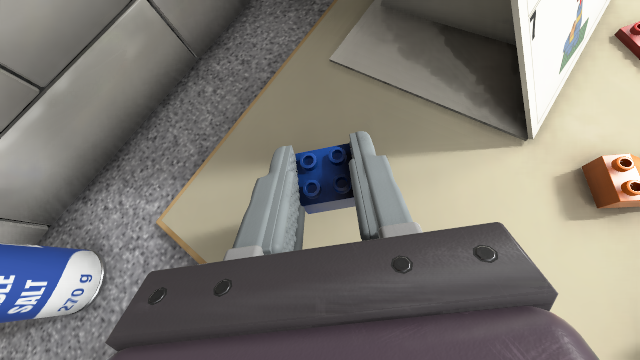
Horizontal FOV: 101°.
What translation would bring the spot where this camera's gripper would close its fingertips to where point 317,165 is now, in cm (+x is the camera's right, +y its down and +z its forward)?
(-0.4, 0.3, -0.7)

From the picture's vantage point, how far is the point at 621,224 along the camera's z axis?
0.18 metres

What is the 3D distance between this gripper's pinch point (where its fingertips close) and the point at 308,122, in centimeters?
11.1

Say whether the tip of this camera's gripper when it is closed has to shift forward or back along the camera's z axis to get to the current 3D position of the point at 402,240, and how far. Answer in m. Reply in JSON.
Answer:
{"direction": "back", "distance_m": 0.089}

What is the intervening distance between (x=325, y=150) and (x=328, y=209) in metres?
0.03

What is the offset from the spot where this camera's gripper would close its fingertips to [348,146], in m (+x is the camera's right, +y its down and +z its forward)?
(0.013, -0.007, -0.007)

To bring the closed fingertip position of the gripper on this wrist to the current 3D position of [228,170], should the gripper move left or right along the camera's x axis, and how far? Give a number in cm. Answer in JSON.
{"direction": "left", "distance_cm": 9.1}

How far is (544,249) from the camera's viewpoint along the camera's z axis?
18.0cm

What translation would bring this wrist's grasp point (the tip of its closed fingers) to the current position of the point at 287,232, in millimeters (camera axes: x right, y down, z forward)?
(-16, 33, -46)

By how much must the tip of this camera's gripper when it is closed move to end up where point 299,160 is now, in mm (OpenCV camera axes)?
(-15, 0, -4)

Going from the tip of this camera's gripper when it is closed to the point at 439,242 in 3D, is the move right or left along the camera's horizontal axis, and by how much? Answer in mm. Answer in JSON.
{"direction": "right", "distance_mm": 25}

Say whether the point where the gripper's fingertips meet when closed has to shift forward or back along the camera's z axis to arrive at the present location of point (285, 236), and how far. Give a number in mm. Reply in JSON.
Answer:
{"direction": "back", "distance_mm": 50}

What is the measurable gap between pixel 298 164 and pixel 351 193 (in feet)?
0.11

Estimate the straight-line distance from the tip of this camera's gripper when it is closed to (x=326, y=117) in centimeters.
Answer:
10.9

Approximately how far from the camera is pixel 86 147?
277 millimetres

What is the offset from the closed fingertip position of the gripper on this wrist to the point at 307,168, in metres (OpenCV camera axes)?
(-0.010, 0.005, -0.011)

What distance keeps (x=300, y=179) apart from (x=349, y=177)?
27 millimetres

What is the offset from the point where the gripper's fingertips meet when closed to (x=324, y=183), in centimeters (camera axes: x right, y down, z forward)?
(-0.1, 1.3, -1.2)

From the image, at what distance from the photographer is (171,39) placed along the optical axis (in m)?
0.29

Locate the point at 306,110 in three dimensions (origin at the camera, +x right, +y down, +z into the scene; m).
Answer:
(-0.013, -0.068, 0.259)
